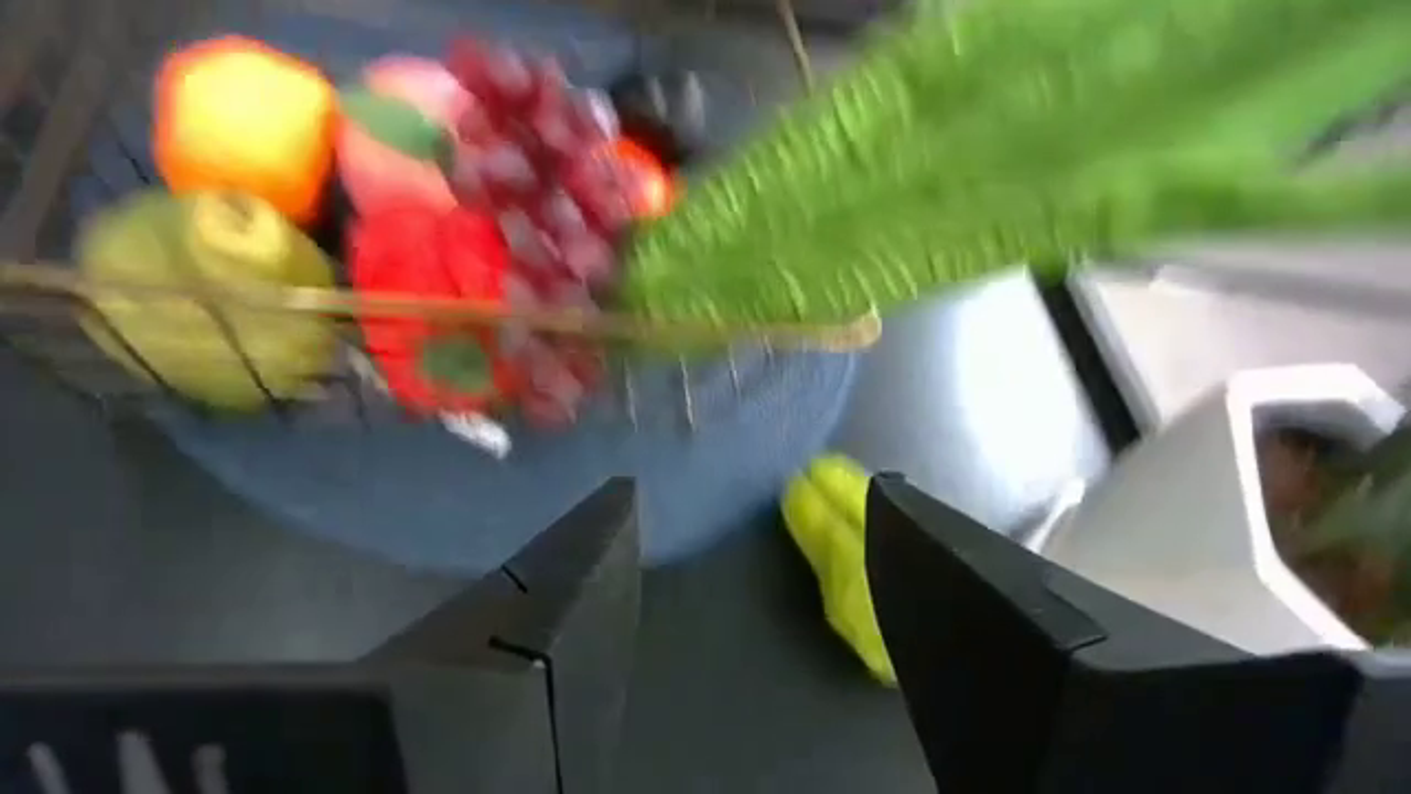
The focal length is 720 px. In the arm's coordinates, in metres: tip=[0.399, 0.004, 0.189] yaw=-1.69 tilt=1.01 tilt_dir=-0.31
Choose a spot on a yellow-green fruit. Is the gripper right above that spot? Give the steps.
Yellow-green fruit: pixel (838, 550)
Spot straight below the gripper: (569, 739)
Offset right in the picture ≈ 0.097 m
Offset up in the picture ≈ 0.071 m
Picture right, in the arm's axes = (cos(yaw), sin(yaw)) = (cos(-1.69), sin(-1.69)) = (-0.119, -0.993)
Picture up, in the arm's axes = (-sin(yaw), cos(yaw)) = (0.993, -0.119)
Move = offset right × picture right + offset up × picture up = 0.097 × (-0.119, -0.993) + 0.071 × (0.993, -0.119) = (0.059, -0.105) m
Target = tip + move = (0.399, 0.004) + (0.059, -0.105) = (0.458, -0.101) m
Length of the move = √(0.059² + (-0.105)²) = 0.120 m
Lined up (within 0.02 m)? 0.120 ≥ 0.02, so no
